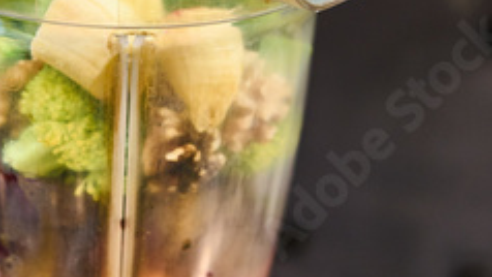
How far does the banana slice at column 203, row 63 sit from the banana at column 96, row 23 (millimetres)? approx 33 mm
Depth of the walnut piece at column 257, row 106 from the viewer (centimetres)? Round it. It's about 50 cm away.
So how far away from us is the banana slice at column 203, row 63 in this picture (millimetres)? 483 mm or so.
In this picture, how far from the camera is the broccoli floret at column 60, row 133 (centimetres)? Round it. Looks like 48 cm.
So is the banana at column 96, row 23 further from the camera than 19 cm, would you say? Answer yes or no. Yes.
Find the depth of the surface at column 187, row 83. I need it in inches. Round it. Depth: 19 in.
